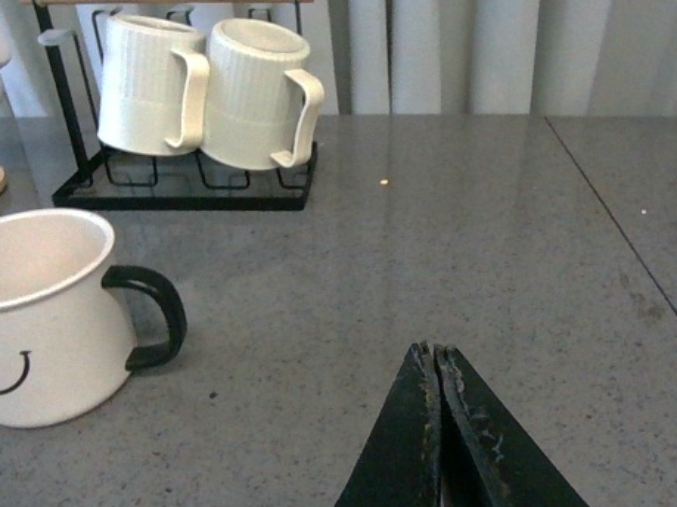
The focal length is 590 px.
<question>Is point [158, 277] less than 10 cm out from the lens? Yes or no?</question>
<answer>no</answer>
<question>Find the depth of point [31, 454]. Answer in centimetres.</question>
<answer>31.0 cm</answer>
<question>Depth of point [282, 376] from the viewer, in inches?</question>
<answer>13.8 in</answer>
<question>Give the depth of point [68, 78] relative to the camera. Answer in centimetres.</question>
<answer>53.0 cm</answer>
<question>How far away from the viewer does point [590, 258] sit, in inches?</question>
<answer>17.3 in</answer>
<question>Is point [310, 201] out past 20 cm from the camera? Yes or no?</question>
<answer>yes</answer>
